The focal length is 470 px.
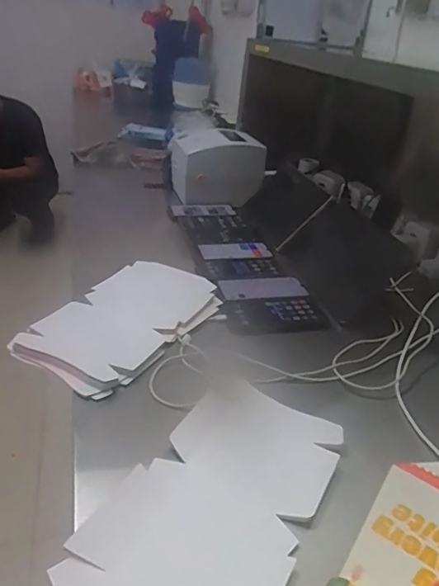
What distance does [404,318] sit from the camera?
817 millimetres

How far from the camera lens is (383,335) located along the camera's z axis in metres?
0.78

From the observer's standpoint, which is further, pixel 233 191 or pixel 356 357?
pixel 233 191

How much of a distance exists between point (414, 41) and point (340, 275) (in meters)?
0.61

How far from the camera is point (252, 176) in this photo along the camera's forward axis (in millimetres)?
1246

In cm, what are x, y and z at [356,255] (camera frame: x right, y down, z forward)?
(33.9, -9.3, 116.1)

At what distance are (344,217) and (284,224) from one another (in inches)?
6.20

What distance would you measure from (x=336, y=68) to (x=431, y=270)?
50.8cm

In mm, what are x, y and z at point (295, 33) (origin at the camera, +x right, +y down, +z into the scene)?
(225, -765, 1379)

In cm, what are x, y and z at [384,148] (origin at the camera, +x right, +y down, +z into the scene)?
(52.9, -46.3, 149.6)

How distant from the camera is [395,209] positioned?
44.23 inches

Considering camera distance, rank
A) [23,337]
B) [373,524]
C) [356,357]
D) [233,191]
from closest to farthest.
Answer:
[373,524] < [23,337] < [356,357] < [233,191]

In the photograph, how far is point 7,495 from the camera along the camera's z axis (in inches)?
53.04

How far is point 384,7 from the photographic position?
49.30 inches

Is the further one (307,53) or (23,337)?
(307,53)

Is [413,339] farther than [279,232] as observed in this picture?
No

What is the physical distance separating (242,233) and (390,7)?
2.359 feet

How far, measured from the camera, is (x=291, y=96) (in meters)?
1.40

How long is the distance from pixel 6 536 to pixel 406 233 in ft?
4.23

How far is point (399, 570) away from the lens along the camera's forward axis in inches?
14.87

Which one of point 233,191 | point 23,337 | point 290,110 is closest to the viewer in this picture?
point 23,337

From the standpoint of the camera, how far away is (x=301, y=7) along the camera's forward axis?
1.32 m

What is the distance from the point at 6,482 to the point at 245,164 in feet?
3.75
